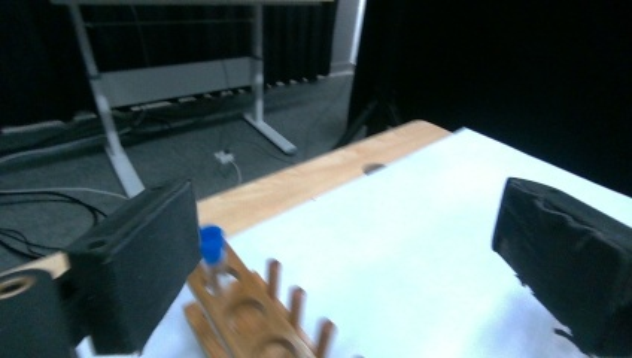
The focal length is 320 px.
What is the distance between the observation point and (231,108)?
2090 mm

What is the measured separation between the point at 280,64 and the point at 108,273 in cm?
247.1

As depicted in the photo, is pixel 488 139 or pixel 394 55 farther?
pixel 394 55

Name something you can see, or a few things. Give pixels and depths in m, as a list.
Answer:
- blue-capped tube (210, 246): 0.177 m

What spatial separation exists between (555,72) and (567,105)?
0.327 feet

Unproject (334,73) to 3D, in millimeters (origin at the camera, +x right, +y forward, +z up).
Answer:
(162, 2825, 921)

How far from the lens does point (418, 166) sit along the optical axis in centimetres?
50.5

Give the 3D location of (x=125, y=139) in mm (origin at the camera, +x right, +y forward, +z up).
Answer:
(-989, 1675, 208)

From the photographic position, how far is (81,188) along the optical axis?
1.339 meters

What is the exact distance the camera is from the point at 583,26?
2.750 ft

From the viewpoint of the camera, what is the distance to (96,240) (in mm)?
60

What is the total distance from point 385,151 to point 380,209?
189mm

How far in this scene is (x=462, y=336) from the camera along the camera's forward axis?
0.911 feet

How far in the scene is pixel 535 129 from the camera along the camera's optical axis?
0.996 m

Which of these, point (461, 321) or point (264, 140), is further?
point (264, 140)

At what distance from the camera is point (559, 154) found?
95.6 centimetres

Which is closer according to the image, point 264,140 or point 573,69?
point 573,69

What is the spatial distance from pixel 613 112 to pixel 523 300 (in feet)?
2.662
